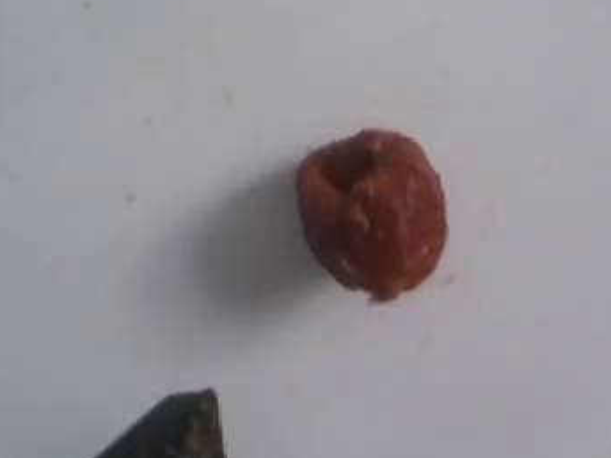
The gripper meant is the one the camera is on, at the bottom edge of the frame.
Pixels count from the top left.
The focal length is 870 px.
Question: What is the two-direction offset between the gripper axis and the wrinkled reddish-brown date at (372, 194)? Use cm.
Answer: Go 0.9 centimeters left and 2.5 centimeters up.

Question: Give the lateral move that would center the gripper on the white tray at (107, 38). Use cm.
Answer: 5.5 centimeters left, roughly.

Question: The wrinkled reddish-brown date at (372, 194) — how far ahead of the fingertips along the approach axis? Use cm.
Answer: Approx. 3.4 centimeters.

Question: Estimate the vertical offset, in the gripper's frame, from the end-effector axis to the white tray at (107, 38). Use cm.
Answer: Move the gripper 4.7 centimeters up.

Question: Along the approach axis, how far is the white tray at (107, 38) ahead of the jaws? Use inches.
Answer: Roughly 2.0 inches ahead of the tips.

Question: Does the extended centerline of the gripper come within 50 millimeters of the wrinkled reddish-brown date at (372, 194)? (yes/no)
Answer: yes

